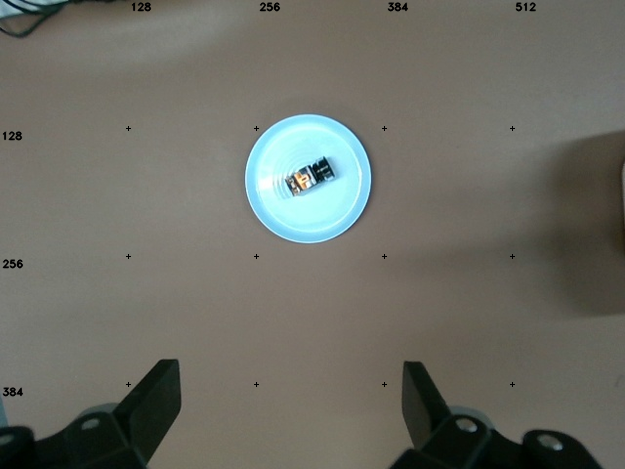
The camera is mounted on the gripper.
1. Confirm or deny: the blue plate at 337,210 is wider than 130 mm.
yes
